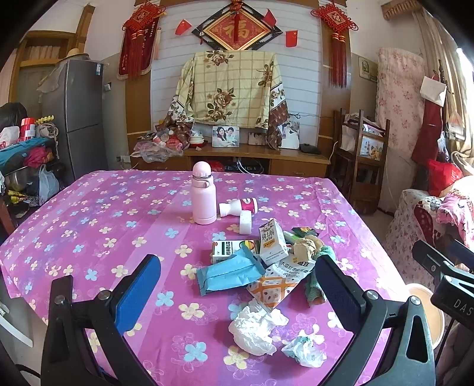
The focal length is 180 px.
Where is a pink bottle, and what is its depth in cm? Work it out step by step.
Position in the image: (203, 188)
Opposite edges: (202, 161), (204, 224)
Apparent span = √((204 - 202)² + (224 - 161)²) = 63 px
Real span ≈ 17.0 cm
Distance from the camera = focal length · real span / apparent span = 180 · 17.0 / 63 = 48.6 cm
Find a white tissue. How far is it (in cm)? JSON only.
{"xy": [252, 326], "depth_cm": 22.2}
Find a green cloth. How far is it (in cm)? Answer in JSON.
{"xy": [313, 291], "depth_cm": 27.4}
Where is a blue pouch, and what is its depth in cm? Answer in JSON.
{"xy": [240, 270], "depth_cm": 31.6}
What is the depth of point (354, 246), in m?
0.415
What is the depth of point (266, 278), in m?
0.304
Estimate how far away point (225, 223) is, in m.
0.511
